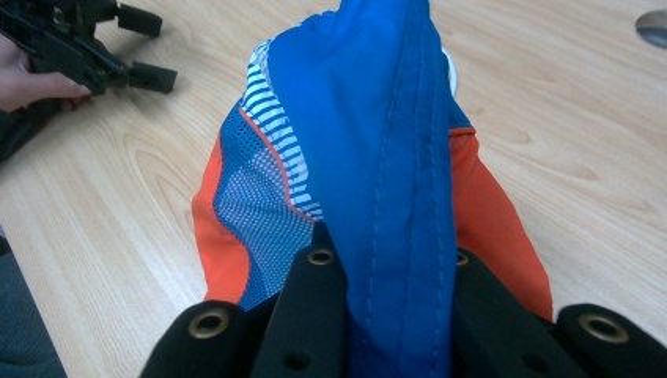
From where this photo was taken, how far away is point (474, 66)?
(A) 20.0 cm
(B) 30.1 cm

B

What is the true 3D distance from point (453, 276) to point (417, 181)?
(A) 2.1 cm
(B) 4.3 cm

A

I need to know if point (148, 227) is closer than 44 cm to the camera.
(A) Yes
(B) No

A

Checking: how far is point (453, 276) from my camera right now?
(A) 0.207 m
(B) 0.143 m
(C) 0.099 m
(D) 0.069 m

D

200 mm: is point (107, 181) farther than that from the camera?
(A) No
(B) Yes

B

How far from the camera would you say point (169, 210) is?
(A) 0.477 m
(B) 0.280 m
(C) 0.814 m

B

